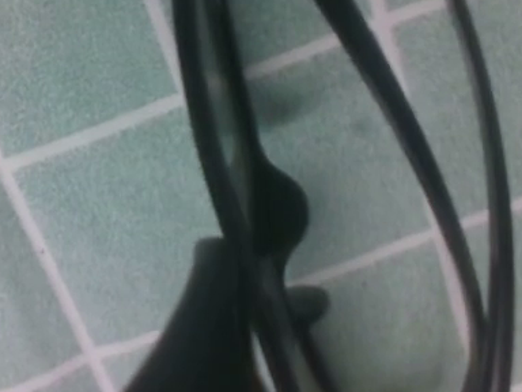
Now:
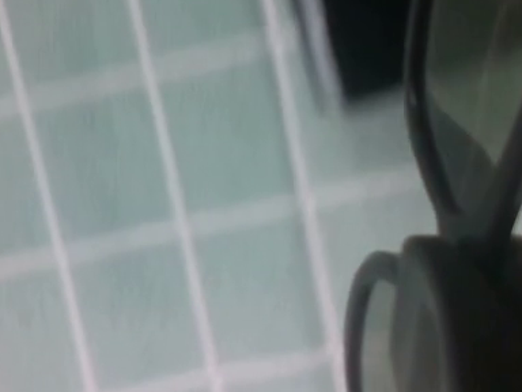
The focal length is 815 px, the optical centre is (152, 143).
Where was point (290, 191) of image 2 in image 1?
out of view
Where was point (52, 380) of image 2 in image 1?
out of view
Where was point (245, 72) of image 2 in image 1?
out of view
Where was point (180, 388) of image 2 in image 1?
out of view
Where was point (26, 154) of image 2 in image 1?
out of view
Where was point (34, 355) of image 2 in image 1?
out of view
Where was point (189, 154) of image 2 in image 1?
out of view
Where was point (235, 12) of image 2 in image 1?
out of view
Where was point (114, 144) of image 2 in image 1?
out of view
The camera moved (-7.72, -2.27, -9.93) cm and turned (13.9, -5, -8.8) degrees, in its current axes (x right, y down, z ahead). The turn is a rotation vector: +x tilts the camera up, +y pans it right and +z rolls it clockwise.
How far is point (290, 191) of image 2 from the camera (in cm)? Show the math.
In image 1: out of view, so can't triangulate
Estimated depth ≈ 25.2 cm
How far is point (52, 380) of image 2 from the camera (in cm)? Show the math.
In image 1: out of view, so can't triangulate
Estimated depth ≈ 26.5 cm
